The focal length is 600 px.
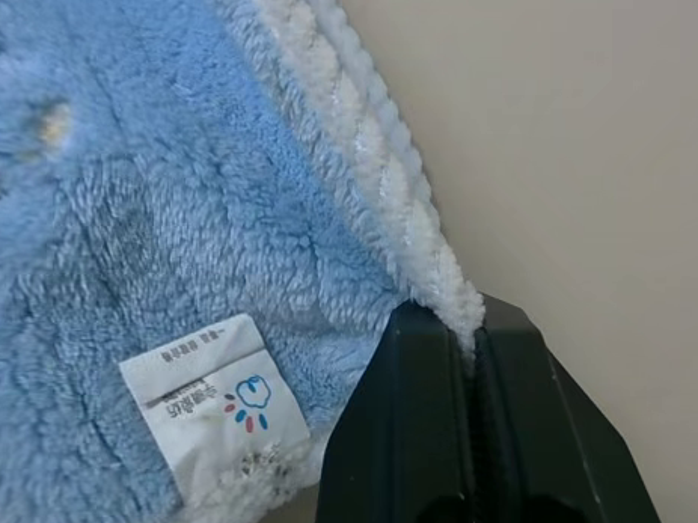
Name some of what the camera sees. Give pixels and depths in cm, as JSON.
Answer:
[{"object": "small white printed tag", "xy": [214, 412], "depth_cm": 9.5}]

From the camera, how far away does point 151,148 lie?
9.9 centimetres

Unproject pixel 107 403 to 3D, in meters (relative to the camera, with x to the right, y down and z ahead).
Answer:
(-0.036, 0.021, 0.092)

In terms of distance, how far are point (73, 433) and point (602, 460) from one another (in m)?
0.07

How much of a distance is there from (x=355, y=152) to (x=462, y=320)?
0.03m

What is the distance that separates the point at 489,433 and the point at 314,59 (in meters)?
0.06

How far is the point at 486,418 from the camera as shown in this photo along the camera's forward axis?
0.225 feet

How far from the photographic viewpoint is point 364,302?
0.10 metres

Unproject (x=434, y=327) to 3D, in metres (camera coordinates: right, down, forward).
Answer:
(0.011, 0.009, 0.077)

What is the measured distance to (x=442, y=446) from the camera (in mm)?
62

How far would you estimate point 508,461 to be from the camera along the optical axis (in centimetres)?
6.1

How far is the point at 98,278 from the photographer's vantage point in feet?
0.31

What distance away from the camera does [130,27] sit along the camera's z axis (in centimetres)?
10.5

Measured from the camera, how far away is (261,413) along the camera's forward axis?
97mm

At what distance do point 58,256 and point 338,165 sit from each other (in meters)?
0.04
